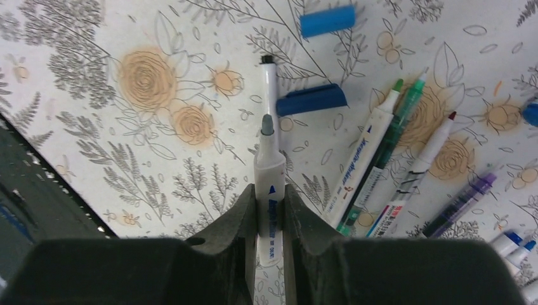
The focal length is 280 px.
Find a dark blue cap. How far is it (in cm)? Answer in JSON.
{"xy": [320, 98], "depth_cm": 16.6}
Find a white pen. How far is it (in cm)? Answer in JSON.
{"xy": [269, 160], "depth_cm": 11.7}
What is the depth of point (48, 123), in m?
0.200
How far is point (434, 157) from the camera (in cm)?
17.1
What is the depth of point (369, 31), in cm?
16.0
